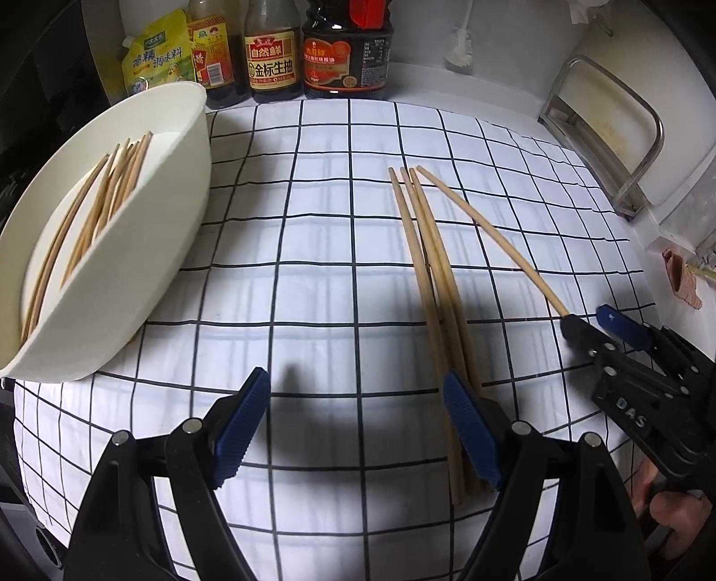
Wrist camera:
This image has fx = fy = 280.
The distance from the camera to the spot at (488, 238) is 186 millimeters.
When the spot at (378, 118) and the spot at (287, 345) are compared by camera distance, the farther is the spot at (378, 118).
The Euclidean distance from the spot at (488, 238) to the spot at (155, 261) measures 220 millimeters.
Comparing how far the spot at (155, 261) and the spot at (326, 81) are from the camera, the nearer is the spot at (155, 261).
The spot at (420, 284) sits 163 millimeters from the camera.
